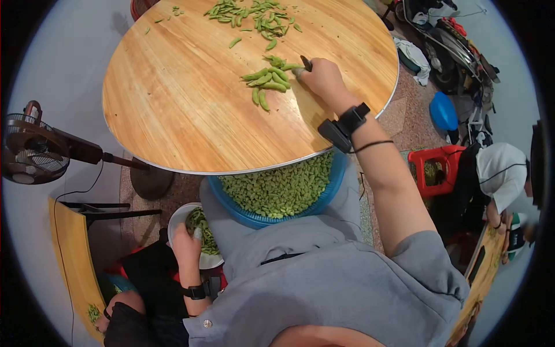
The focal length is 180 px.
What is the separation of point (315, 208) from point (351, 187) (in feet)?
0.507

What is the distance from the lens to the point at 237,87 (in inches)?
14.39

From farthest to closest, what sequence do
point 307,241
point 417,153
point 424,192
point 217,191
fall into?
point 417,153
point 424,192
point 217,191
point 307,241

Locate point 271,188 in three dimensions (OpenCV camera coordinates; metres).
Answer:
(-0.009, 0.062, 0.502)

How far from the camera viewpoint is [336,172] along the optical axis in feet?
1.719

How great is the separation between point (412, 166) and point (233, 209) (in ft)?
4.686

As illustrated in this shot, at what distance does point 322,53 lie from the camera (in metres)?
0.389

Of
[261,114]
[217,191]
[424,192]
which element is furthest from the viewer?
[424,192]

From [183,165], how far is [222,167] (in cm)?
9.1

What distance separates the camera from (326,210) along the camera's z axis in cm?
48.4

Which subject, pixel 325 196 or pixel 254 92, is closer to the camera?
pixel 254 92

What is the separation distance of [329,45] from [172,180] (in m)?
1.184

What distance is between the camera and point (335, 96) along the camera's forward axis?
11.36 inches

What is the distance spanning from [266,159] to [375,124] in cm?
21.6

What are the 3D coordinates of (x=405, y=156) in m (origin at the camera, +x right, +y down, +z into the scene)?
(1.050, -0.079, 1.140)

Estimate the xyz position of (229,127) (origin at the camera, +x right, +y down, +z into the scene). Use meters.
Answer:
(-0.093, -0.078, 0.350)

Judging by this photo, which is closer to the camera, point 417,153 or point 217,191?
point 217,191

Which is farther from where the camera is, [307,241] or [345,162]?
[345,162]

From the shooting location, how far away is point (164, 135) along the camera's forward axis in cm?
34.6

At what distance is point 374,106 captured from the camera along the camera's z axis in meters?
0.373

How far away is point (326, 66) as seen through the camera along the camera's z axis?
0.954 ft

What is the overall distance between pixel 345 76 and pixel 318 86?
150 millimetres

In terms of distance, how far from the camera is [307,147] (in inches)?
13.73
